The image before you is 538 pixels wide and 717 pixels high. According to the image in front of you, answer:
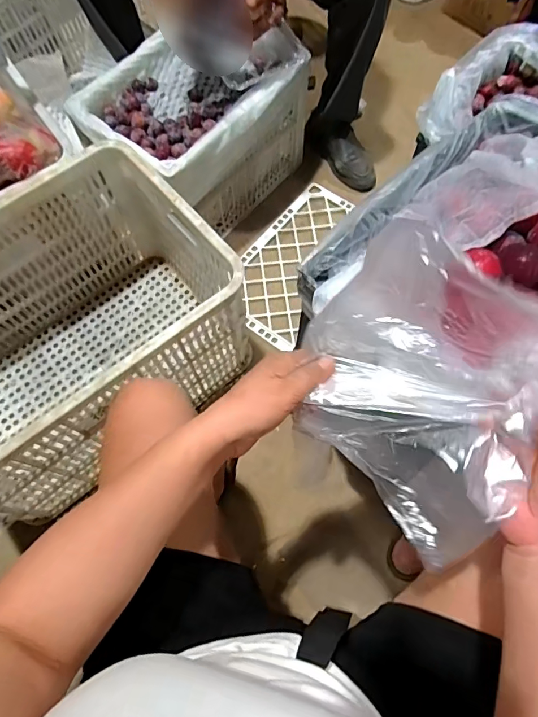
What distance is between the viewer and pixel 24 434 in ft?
2.047

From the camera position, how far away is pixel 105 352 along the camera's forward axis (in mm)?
1046

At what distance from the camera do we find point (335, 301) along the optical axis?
37.9 centimetres

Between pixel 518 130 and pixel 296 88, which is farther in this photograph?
pixel 296 88

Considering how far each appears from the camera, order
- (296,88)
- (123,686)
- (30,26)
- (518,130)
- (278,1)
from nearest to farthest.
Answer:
(123,686) < (518,130) < (278,1) < (296,88) < (30,26)

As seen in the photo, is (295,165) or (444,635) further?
(295,165)

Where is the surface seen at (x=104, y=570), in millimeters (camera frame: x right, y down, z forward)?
(-121, 156, 324)

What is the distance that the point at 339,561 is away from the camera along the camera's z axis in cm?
86.7

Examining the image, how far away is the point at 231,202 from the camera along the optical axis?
3.689 feet

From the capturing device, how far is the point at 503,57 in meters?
1.006

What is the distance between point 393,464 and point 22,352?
3.139 feet

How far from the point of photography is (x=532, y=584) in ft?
1.016

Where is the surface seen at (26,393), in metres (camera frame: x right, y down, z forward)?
(-0.558, 0.081, 1.012)

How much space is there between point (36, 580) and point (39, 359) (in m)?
0.838

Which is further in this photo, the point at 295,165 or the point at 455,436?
the point at 295,165

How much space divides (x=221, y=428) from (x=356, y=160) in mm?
1074

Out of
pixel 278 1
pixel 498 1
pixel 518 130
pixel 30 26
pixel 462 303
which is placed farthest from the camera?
pixel 498 1

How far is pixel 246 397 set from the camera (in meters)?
0.375

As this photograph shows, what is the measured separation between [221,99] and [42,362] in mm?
732

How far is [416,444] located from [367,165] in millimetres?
1042

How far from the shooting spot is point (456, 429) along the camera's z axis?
364mm

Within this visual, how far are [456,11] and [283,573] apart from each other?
1738 mm

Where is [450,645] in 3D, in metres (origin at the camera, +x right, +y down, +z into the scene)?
(0.178, 0.281, 0.432)
